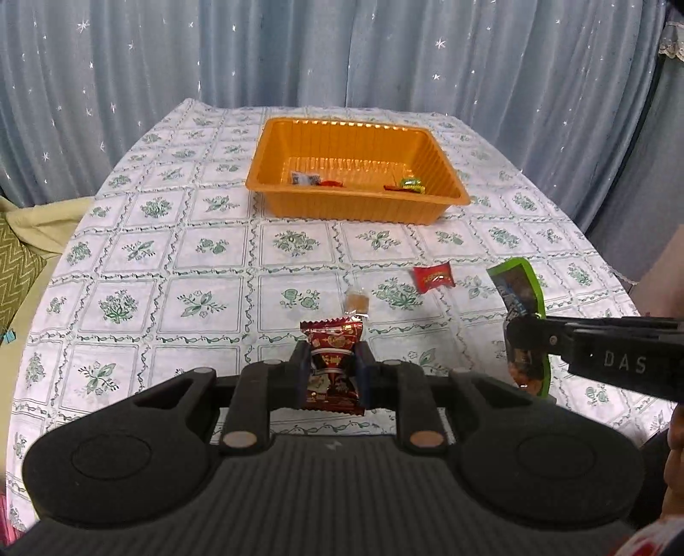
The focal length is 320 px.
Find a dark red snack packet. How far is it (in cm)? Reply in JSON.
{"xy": [331, 391], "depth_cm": 14.4}
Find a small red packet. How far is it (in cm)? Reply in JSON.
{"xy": [428, 276], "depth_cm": 33.8}
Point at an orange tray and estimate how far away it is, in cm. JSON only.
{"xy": [362, 155], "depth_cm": 51.4}
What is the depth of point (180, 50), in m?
0.600
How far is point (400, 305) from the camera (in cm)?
32.3
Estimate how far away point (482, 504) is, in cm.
4.0
